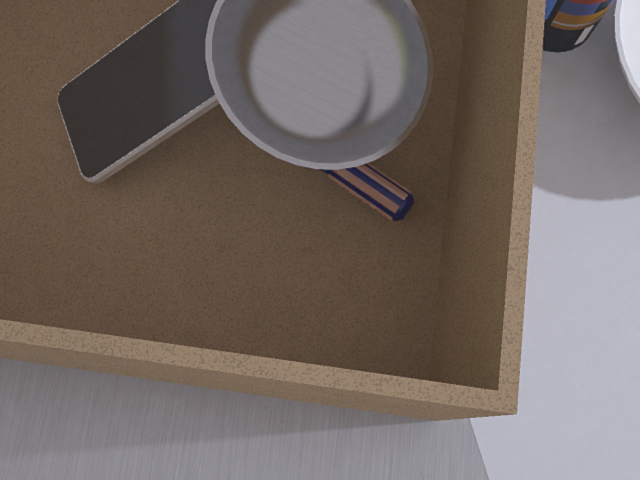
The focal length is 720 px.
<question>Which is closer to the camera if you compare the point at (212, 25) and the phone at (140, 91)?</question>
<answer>The point at (212, 25) is closer.</answer>
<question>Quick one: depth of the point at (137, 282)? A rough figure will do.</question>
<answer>I'd estimate 17 in.</answer>
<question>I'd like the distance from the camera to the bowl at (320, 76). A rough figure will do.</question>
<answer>About 15 in from the camera.</answer>
